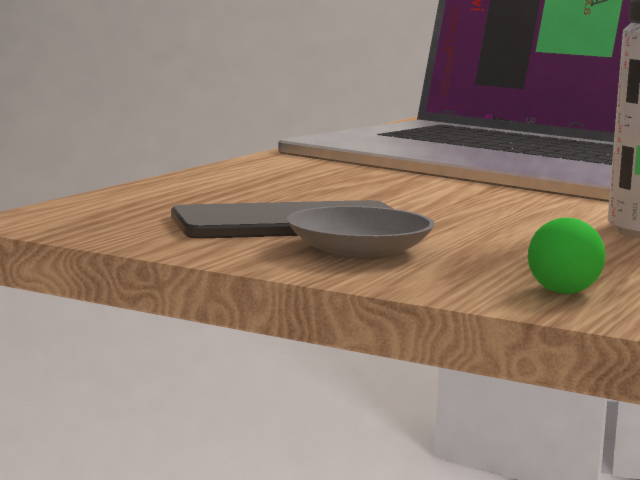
depth reading for the laptop seen at (505, 100) (feet): 4.0
the ball seen at (566, 255) / the bowl seen at (360, 225) distance (feet): 0.6
the point at (163, 330)/the bowl seen at (360, 225) farther from lens: point at (163, 330)
depth reading for the ball seen at (566, 255) (feet): 2.0
the point at (553, 33) camera range (feet): 3.9
